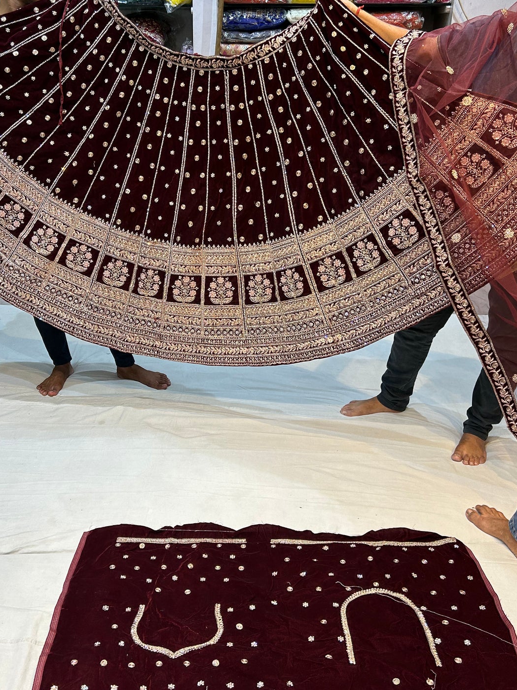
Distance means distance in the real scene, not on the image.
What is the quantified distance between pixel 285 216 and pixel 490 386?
81 centimetres

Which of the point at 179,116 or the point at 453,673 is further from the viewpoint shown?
the point at 179,116

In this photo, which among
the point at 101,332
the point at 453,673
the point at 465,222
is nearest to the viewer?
the point at 453,673

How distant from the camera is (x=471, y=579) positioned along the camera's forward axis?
5.32 feet

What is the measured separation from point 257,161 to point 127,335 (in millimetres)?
680

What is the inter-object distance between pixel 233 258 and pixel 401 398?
78cm

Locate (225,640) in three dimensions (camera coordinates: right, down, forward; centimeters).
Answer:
(-7, 61, 142)

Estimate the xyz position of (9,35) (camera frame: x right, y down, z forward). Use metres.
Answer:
(-0.75, -0.93, 1.91)

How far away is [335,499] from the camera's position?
6.16 feet

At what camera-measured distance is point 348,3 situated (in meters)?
1.83

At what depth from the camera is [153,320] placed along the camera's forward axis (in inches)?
82.7

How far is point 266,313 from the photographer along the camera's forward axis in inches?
80.9

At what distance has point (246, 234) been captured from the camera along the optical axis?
2045 mm

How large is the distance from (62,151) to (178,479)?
1052 mm

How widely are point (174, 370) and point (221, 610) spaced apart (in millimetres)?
1228

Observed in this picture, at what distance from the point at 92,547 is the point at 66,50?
143cm

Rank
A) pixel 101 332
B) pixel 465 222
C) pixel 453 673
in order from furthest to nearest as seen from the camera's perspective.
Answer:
pixel 101 332, pixel 465 222, pixel 453 673

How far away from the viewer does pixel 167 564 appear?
1.60m

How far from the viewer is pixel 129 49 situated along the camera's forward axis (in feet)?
6.44

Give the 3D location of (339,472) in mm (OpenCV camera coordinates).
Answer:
(235, 371, 1994)

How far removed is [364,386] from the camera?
257 cm

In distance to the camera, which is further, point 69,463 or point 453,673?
point 69,463

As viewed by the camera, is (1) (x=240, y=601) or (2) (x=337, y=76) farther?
(2) (x=337, y=76)
